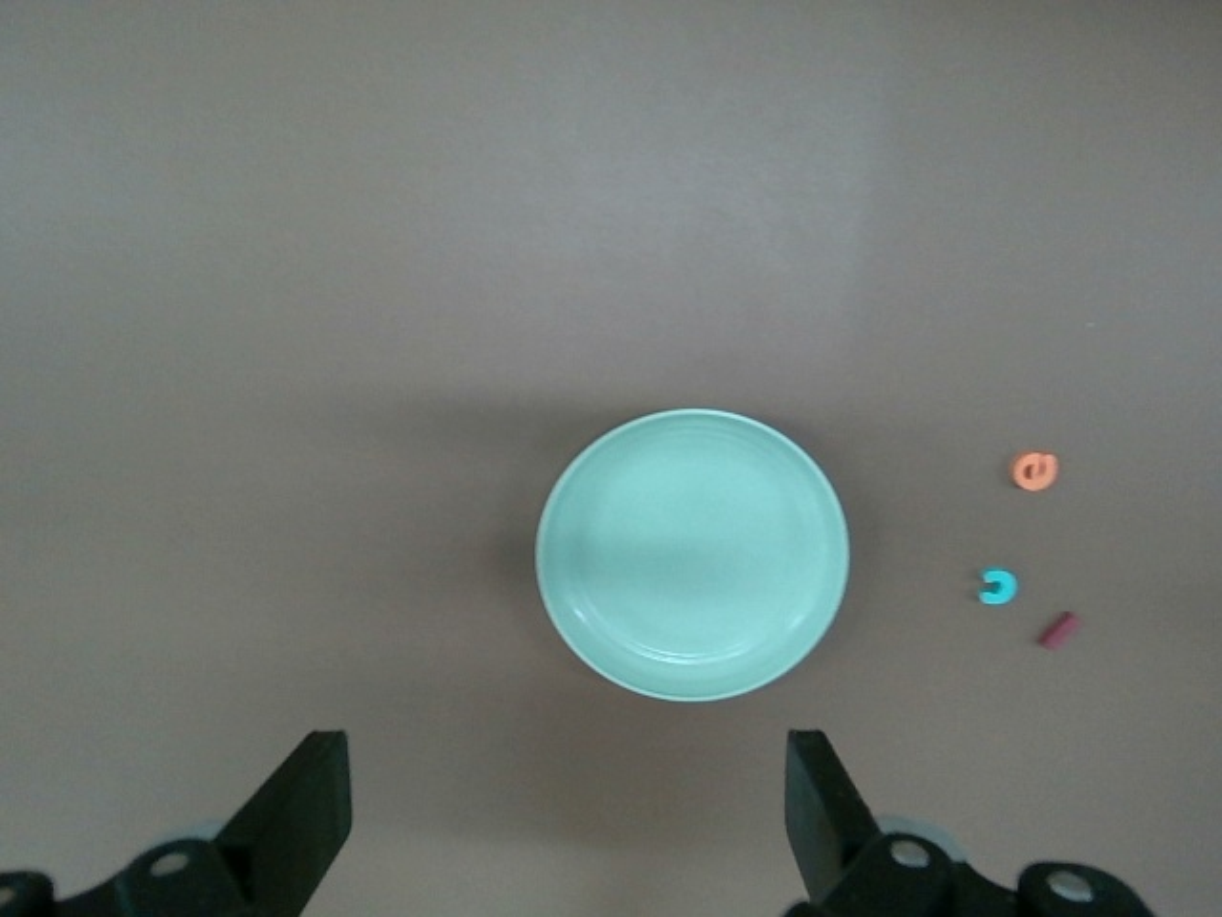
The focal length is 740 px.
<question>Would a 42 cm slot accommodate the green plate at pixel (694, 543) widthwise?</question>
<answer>Yes</answer>
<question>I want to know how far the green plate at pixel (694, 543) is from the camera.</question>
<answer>About 49.2 cm</answer>
